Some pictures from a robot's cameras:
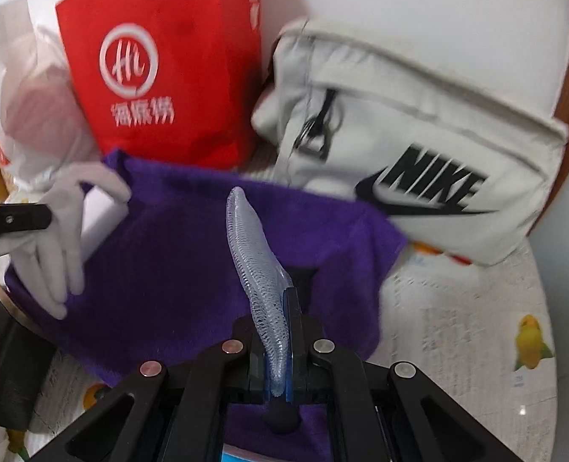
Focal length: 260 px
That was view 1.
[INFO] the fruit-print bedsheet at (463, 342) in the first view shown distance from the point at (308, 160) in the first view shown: 22 centimetres
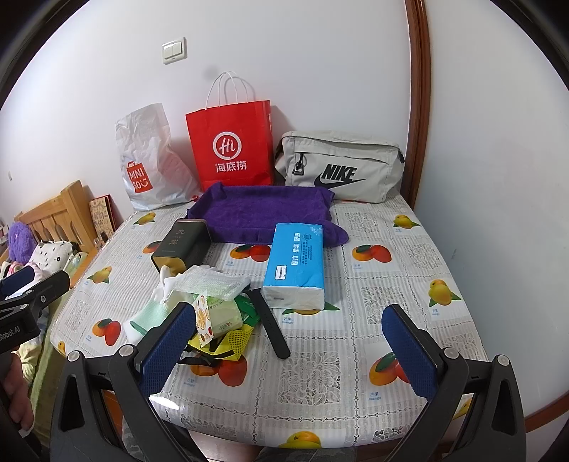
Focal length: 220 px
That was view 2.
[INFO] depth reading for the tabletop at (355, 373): 24 centimetres
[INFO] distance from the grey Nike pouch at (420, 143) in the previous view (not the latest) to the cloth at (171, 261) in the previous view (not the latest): 24 centimetres
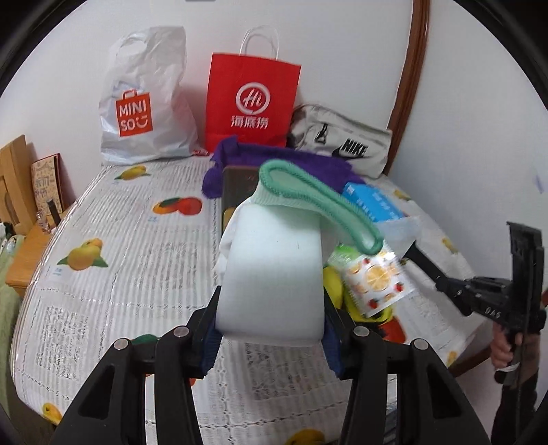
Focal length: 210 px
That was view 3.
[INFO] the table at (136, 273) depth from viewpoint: 21 centimetres
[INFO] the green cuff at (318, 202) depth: 11 centimetres
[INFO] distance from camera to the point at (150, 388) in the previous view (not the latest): 5 centimetres
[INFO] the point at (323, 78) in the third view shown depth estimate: 53 centimetres
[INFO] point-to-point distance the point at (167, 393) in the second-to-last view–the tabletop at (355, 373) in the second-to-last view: 26 centimetres
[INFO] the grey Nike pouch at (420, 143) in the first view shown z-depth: 18 centimetres
